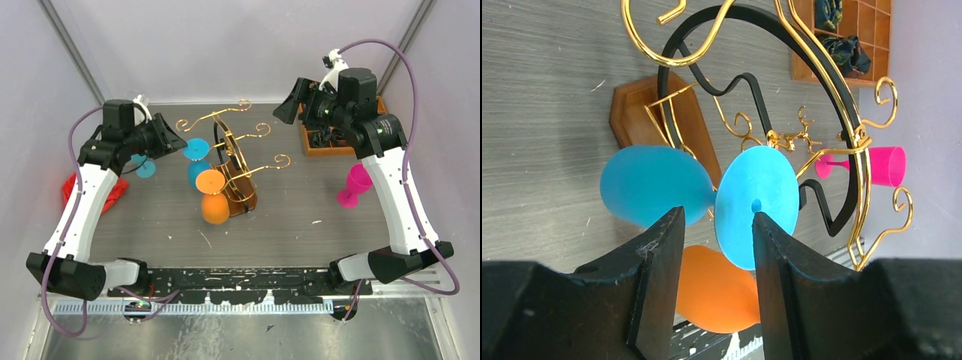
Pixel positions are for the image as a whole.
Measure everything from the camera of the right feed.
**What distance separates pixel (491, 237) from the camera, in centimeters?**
31.7 centimeters.

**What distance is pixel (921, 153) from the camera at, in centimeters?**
73.4 centimeters.

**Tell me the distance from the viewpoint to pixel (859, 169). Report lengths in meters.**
0.223 meters.

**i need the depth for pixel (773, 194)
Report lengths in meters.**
0.187 meters.

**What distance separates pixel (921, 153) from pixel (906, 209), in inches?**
6.0 inches.

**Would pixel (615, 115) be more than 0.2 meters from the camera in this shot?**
Yes.

